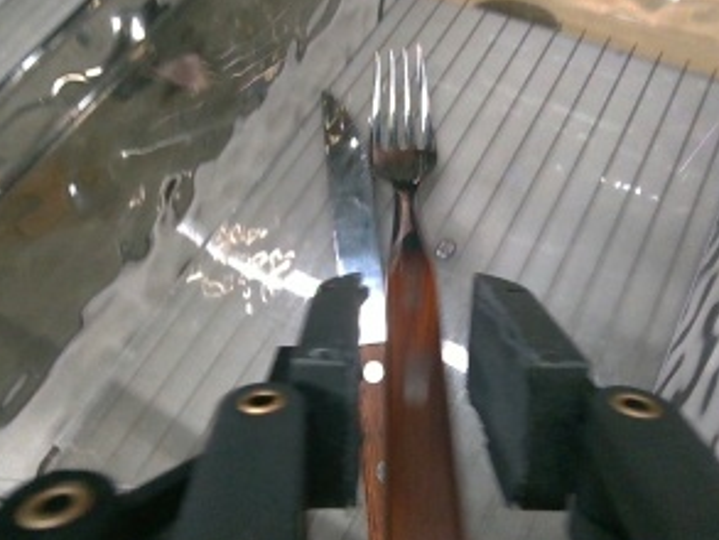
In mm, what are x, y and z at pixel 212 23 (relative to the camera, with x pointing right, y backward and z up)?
(-42, -153, 70)

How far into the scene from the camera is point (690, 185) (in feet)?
0.60

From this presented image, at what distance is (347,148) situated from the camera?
0.650 feet

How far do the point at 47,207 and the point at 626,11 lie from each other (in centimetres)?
21.1

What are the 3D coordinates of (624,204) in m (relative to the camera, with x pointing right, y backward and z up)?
(0.090, -0.181, 0.022)

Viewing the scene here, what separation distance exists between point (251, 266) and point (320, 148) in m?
0.05

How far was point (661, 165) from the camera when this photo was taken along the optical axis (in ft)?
0.61

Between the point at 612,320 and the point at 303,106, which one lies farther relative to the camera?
the point at 303,106

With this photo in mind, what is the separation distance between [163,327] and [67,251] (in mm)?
47

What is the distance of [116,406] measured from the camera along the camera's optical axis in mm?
167

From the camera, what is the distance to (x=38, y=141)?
123 millimetres

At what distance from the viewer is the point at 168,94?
0.15 metres

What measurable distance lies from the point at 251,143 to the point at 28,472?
125 mm

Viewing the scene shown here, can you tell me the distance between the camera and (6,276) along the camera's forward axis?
4.80 inches

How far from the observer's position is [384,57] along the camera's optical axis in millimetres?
221

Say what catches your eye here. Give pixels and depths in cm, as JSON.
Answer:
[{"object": "fork", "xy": [401, 155], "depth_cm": 19.2}, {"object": "knife", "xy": [354, 214], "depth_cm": 18.6}]

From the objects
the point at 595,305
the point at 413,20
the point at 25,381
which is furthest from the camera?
the point at 413,20

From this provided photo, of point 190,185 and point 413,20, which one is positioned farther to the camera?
point 413,20
